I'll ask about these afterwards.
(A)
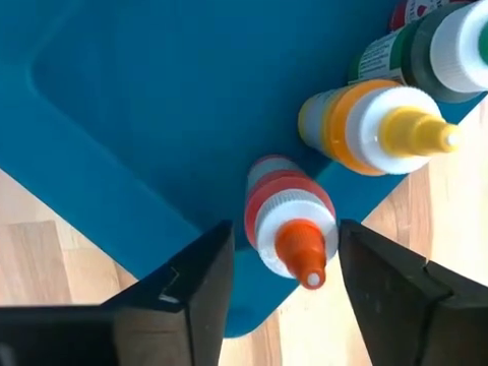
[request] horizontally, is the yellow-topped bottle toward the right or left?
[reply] Right
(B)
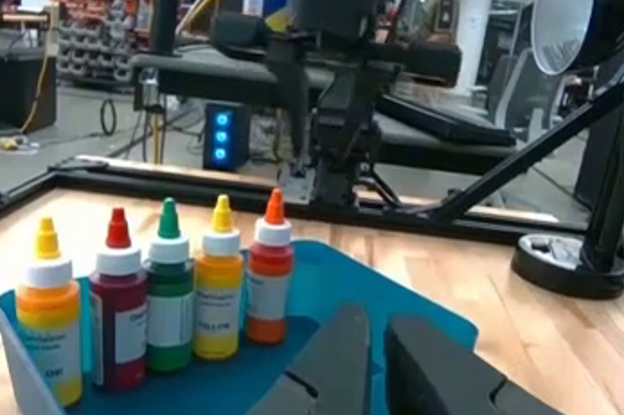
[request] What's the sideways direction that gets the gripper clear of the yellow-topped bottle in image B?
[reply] Right
